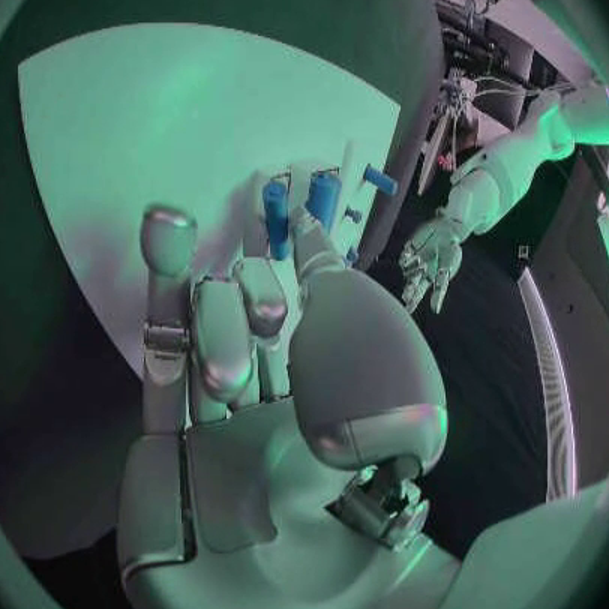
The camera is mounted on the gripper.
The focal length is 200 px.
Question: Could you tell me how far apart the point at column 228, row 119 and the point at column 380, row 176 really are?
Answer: 201 mm

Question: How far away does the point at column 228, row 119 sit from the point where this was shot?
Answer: 84 mm

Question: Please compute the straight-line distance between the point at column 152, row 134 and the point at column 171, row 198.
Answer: 29 mm

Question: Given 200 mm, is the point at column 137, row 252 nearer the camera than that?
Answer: yes

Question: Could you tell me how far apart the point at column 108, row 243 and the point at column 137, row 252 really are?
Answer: 16 mm

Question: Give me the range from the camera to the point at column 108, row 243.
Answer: 64 mm

